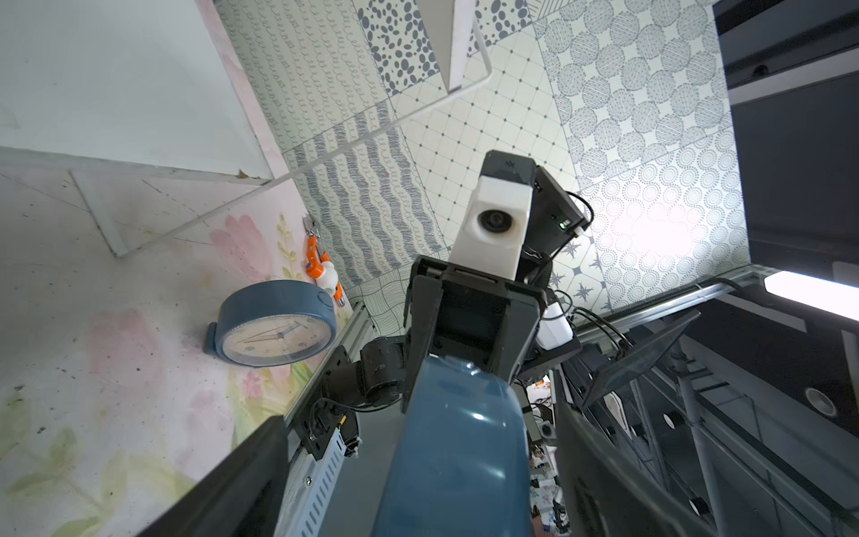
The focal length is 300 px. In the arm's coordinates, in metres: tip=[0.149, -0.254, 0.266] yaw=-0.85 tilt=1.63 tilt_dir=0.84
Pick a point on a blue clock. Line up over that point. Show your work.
Blue clock: pixel (275, 325)
Spot straight below the gripper: (423, 431)
Offset right in the image ~ 0.010 m, after correcting for the viewing angle (in raw pixels, the point is left of the landing spot)
Offset up in the image ~ 0.203 m
Image right, in the arm's axes = (cos(yaw), sin(yaw)) = (cos(-0.85), sin(-0.85)) = (0.660, -0.751)
Image up, in the arm's axes = (-sin(yaw), cos(yaw)) = (0.751, 0.660)
Move = offset right * image right + offset up * image up = 0.010 * (0.660, -0.751) + 0.203 * (0.751, 0.660) = (0.159, 0.126) m
Goal = tip + move = (0.149, -0.254) + (0.159, 0.126) = (0.308, -0.128) m
Distance to move = sqrt(0.159**2 + 0.126**2) = 0.203 m
Lined up before moving (within 0.02 m)? 0.203 >= 0.02, so no
